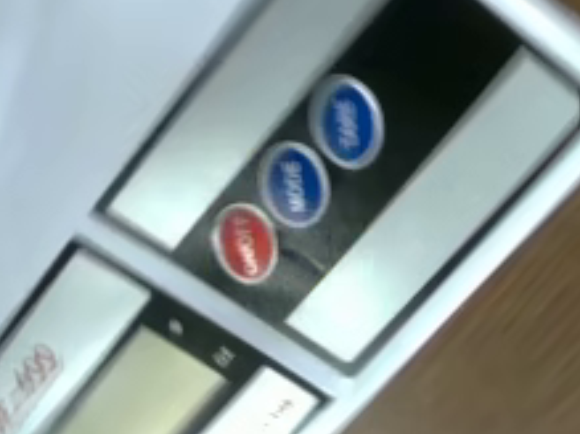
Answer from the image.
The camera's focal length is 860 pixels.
Q1. Looking at this photo, what's the depth of pixel 88,141?
A1. 14.4 centimetres.

Q2. Is pixel 168,234 at less than 6 centimetres from the camera?
A2. No.

Q3. Please compute the straight-line distance between pixel 411,419 and pixel 86,149.
A3. 8.8 centimetres.

Q4. Guess how far pixel 109,207 is from the lens.
A4. 14.9 centimetres.

